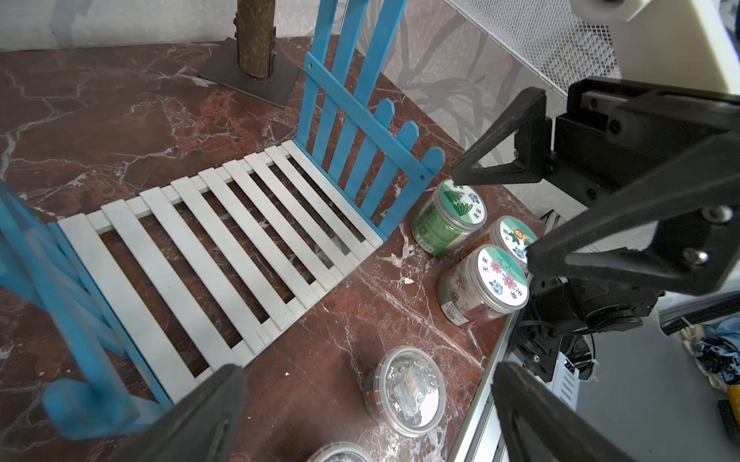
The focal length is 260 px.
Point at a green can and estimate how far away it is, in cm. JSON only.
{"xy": [453, 214], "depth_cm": 35.9}
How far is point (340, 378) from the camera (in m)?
0.280
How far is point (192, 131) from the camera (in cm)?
37.4
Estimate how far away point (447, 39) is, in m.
0.626
